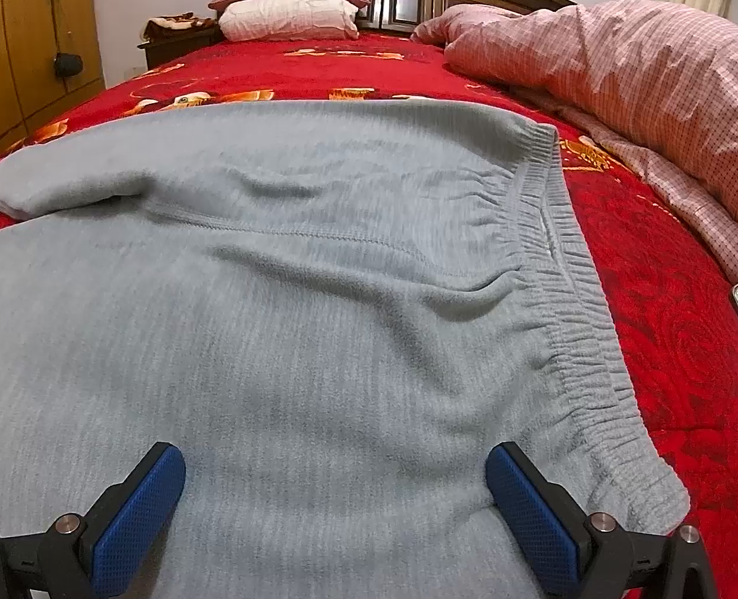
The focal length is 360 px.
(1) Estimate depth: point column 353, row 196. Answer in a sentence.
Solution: From the viewpoint of this photo, point column 353, row 196 is 16.0 cm away.
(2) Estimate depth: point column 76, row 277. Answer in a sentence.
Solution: From the viewpoint of this photo, point column 76, row 277 is 12.4 cm away.
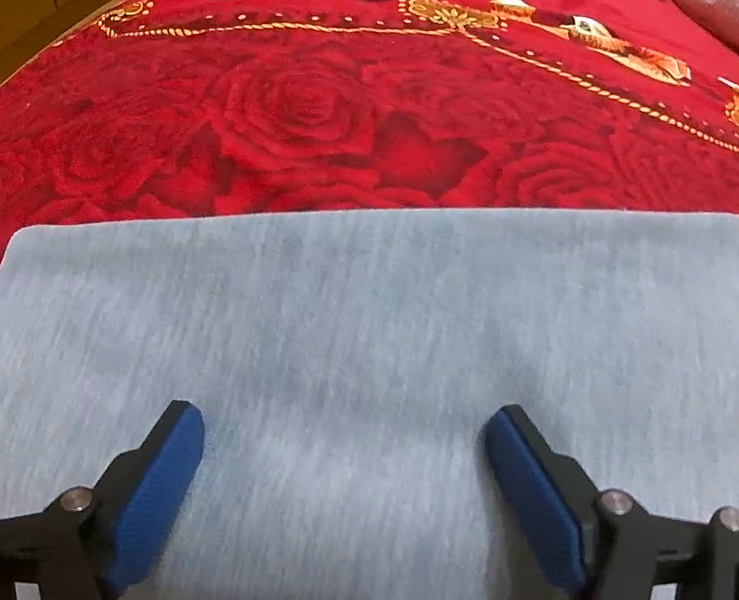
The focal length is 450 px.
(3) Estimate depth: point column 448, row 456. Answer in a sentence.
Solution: From the viewpoint of this photo, point column 448, row 456 is 10.3 cm away.
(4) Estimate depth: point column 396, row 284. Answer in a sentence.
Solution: From the viewpoint of this photo, point column 396, row 284 is 12.2 cm away.
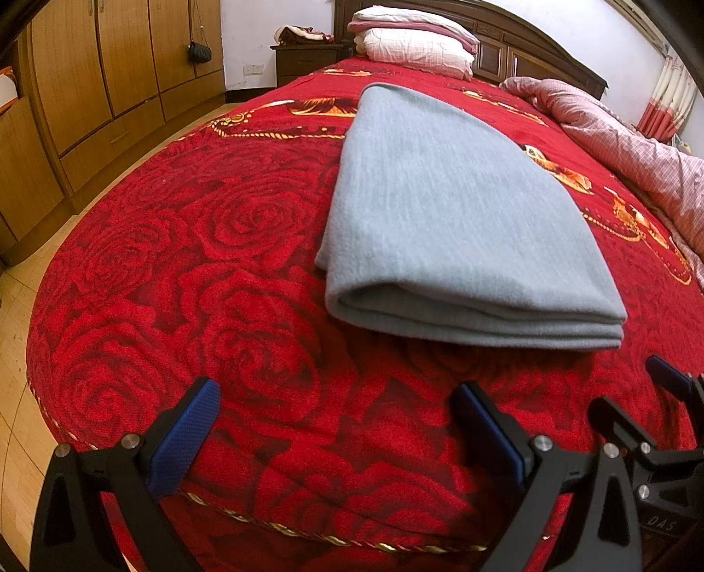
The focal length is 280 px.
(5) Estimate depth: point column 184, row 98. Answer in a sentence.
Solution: From the viewpoint of this photo, point column 184, row 98 is 134.9 cm away.
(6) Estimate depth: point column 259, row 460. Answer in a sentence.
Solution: From the viewpoint of this photo, point column 259, row 460 is 7.9 cm away.
